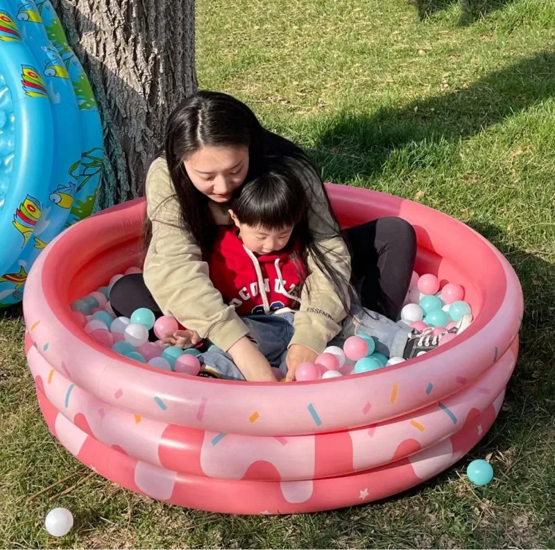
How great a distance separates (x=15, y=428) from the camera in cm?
259

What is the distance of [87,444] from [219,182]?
0.94 m

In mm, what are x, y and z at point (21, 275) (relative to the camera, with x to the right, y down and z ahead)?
(-1121, 2, 3117)

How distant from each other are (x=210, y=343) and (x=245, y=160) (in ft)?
2.46

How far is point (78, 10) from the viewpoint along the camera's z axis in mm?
3178

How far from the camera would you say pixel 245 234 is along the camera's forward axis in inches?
98.6

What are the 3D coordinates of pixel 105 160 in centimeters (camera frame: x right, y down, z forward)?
(-82, -55, 338)

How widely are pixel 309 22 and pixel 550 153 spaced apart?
3898mm

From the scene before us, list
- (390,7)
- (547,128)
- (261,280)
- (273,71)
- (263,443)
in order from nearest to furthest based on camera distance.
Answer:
(263,443) → (261,280) → (547,128) → (273,71) → (390,7)

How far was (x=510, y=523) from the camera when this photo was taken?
2.17m

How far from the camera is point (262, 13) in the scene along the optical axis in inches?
307

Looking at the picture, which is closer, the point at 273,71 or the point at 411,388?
the point at 411,388

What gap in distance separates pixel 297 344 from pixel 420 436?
2.03 feet

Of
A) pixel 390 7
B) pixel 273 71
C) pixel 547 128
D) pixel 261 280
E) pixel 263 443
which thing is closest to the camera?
pixel 263 443

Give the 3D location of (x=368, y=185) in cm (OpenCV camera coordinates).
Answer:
(52, -51, 407)

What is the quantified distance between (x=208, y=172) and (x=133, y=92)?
123 centimetres

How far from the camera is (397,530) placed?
2.16 metres

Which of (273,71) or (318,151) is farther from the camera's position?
(273,71)

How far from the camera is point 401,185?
4.06 meters

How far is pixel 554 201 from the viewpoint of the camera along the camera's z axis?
12.6 ft

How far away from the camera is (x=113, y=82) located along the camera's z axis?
10.8ft

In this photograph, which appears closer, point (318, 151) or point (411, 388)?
point (411, 388)

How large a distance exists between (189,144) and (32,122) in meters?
1.05
